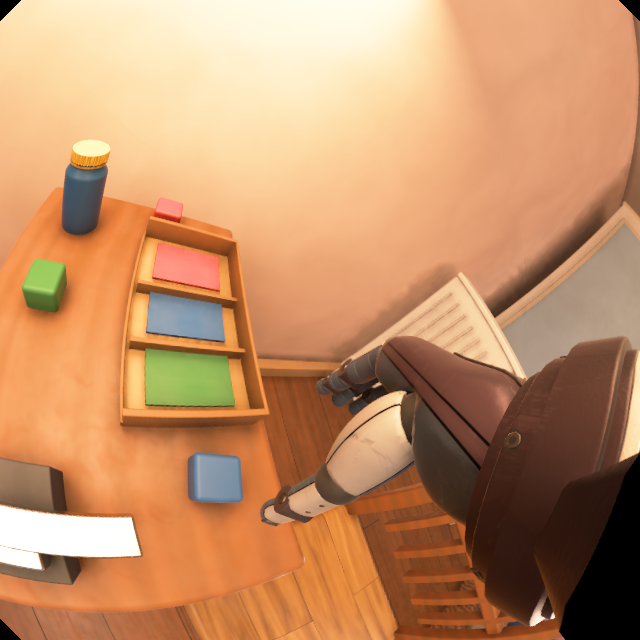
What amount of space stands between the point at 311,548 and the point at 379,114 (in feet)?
3.37

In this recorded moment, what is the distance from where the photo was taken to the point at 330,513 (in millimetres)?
566

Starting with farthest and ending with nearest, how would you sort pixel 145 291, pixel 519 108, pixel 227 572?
pixel 519 108 > pixel 145 291 > pixel 227 572

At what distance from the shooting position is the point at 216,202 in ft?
1.79

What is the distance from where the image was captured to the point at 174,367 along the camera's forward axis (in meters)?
0.27

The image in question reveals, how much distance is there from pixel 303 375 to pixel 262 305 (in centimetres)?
65.1

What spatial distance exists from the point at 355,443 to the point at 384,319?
1.30 metres

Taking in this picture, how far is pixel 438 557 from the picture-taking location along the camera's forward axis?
1.16 m

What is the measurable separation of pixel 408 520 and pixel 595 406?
0.69m

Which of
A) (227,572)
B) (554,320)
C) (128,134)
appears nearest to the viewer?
(227,572)

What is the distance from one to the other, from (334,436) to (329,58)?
60.33 inches

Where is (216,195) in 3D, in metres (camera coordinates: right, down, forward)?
(-0.239, -0.288, 0.532)

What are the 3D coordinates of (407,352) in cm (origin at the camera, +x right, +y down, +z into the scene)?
(3.2, 1.2, 9.3)

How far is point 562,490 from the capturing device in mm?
18

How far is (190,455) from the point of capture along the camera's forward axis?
0.23m

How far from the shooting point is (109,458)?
0.571 feet

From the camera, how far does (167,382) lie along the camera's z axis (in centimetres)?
25.3

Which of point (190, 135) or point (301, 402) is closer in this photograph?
point (190, 135)

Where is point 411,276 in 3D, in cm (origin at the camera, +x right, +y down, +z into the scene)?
(38.8, -18.4, 106.4)

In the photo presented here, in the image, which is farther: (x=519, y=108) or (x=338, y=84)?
(x=519, y=108)

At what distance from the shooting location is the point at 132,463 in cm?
18.8

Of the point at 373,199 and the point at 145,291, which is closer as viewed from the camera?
the point at 145,291

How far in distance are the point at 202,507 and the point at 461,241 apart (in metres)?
1.15
